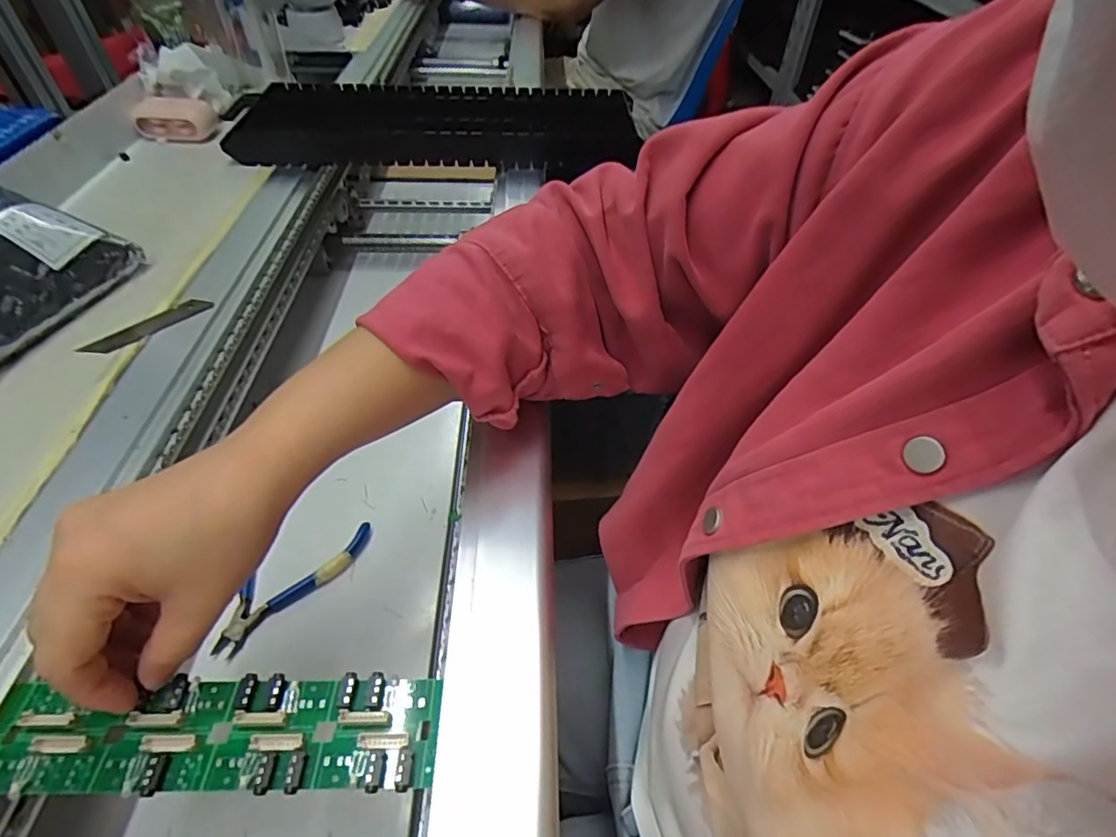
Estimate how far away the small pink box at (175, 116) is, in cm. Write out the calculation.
Edge pixels: (131, 117), (220, 121)
Real size ≈ 9.0 cm
Size in pixels = √((220 − 131)² + (121 − 117)²) = 89 px
Focal length ≈ 560 px
Depth = focal length × real size / size in pixels = 560 × 9.0 / 89 = 56.6 cm
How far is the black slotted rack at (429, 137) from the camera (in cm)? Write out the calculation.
Edge pixels: (236, 121), (640, 140)
Real size ≈ 43.1 cm
Size in pixels = √((640 − 236)² + (140 − 121)²) = 404 px
Depth = focal length × real size / size in pixels = 560 × 43.1 / 404 = 59.7 cm
